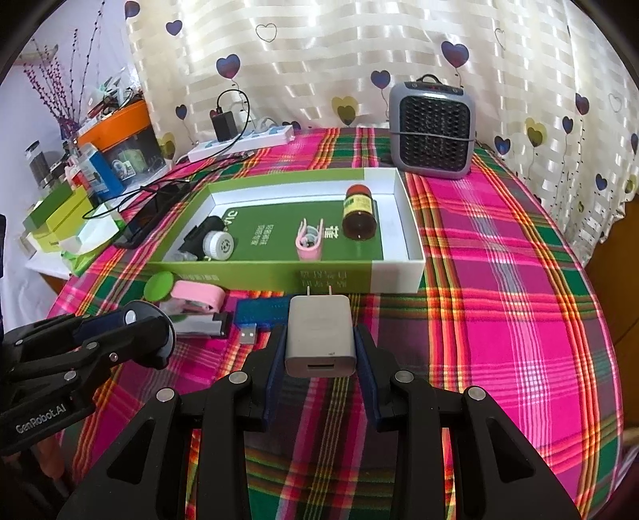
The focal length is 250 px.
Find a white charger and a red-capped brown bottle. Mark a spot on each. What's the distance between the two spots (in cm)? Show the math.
White charger: at (320, 340), depth ≈ 10.7 cm
Red-capped brown bottle: at (358, 223), depth ≈ 21.0 cm
Gap across the image ≈ 7.9 cm
Depth gap = 21.0 - 10.7 = 10.3 cm
Total distance = √(gap across the image² + depth gap²) = √(7.9² + 10.3²) = 13.0 cm
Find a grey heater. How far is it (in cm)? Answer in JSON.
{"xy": [431, 118], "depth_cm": 23.9}
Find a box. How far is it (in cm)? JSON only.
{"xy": [398, 271], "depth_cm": 16.2}
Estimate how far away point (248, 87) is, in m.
0.45
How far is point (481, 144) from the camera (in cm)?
41.1
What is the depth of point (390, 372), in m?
0.08
